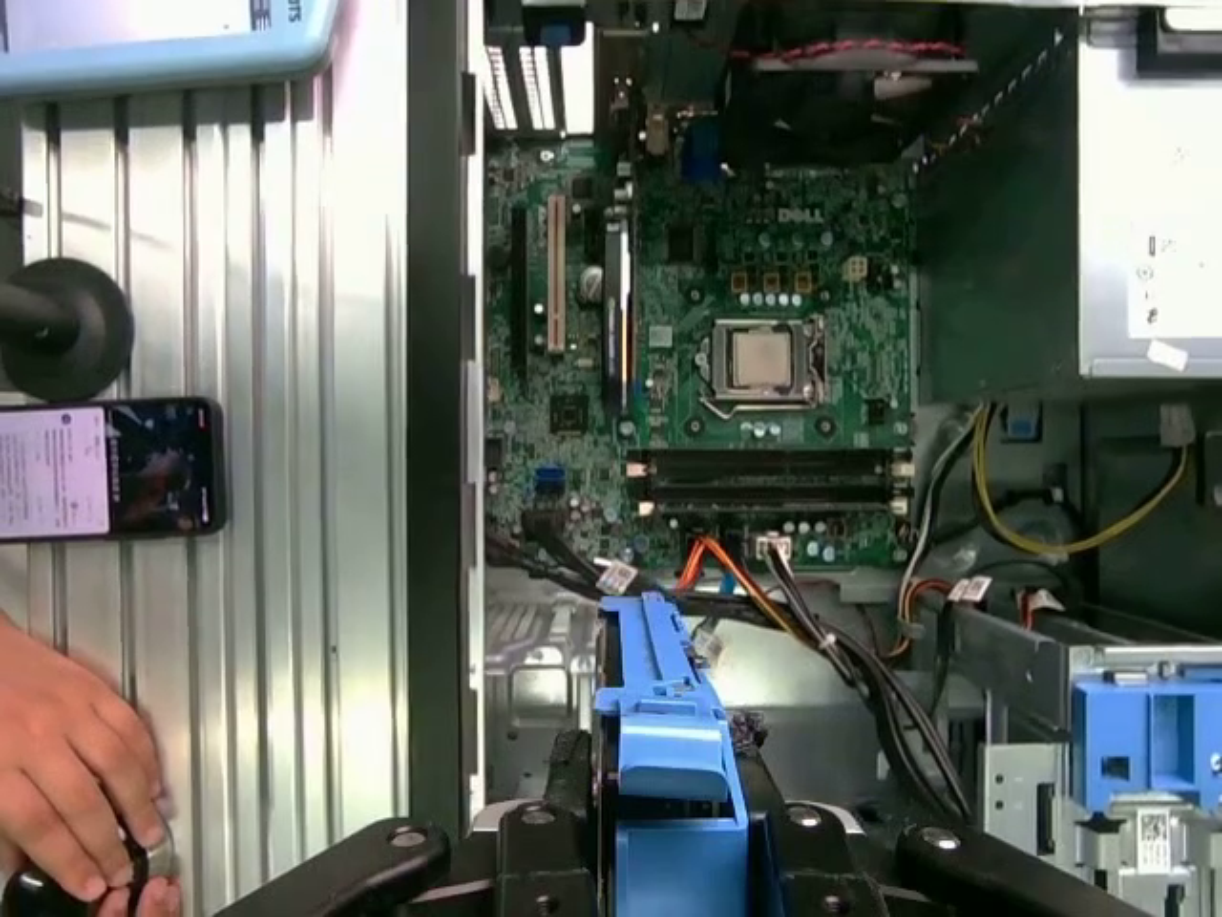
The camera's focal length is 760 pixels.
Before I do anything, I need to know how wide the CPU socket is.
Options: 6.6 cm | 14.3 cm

6.6 cm

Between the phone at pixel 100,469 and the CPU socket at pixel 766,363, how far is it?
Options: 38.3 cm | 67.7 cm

38.3 cm

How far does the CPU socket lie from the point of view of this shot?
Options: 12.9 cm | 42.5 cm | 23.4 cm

42.5 cm

